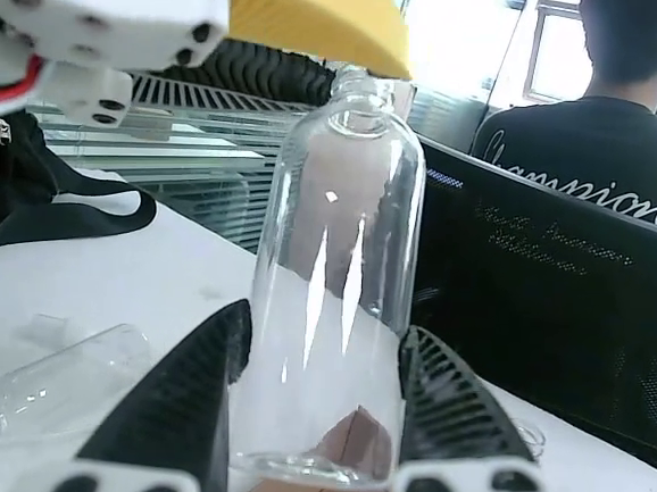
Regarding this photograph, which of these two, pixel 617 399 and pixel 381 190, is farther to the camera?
pixel 617 399

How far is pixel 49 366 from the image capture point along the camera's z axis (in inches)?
13.80

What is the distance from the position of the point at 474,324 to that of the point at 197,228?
0.385m

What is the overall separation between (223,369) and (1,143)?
513 mm

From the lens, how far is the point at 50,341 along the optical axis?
37.7 cm

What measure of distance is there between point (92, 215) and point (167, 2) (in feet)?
1.696

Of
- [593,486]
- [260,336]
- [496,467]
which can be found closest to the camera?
[496,467]

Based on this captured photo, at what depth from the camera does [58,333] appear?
0.389 metres

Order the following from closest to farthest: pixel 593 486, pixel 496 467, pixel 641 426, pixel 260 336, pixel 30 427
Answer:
pixel 496 467, pixel 260 336, pixel 30 427, pixel 593 486, pixel 641 426

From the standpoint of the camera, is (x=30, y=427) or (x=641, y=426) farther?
(x=641, y=426)

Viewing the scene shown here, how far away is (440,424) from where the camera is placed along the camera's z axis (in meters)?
0.095

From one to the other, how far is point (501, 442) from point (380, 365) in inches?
1.94

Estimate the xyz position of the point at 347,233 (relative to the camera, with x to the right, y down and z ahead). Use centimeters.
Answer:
(0.5, -0.3, 13.7)

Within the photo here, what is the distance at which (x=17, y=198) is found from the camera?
0.520 meters

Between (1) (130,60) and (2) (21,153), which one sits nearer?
(1) (130,60)

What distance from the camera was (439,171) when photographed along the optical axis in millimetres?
642

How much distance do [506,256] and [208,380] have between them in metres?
0.582

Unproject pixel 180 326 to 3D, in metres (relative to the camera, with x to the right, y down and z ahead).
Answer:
(-0.129, 0.070, 0.448)

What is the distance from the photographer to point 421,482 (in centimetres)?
7.9

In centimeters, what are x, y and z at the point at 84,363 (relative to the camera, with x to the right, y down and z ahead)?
(-17.3, 8.3, 36.5)

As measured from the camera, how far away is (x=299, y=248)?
0.138m

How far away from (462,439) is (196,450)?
4.6cm

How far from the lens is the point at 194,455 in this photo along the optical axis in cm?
8.5
